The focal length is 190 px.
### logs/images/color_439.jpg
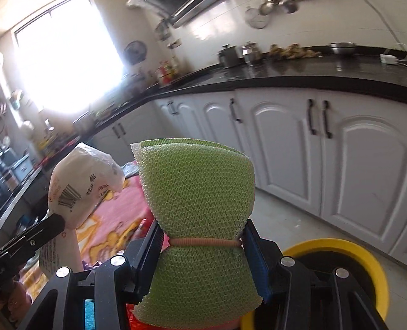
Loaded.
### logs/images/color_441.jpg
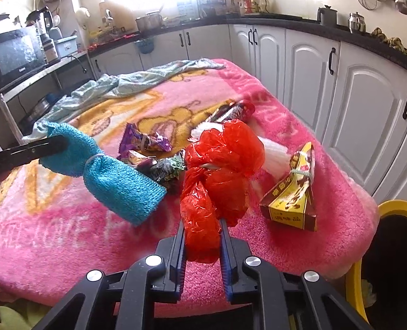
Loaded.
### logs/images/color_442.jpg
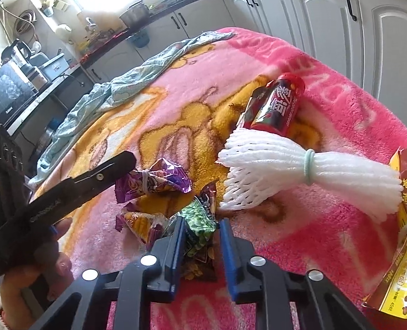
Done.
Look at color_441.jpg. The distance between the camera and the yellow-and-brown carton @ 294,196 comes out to 17.0 cm.
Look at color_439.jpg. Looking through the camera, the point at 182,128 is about 159.2 cm away.
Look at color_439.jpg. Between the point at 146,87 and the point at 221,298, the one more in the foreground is the point at 221,298.
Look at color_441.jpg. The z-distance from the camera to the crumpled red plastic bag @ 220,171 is 13.2 cm.
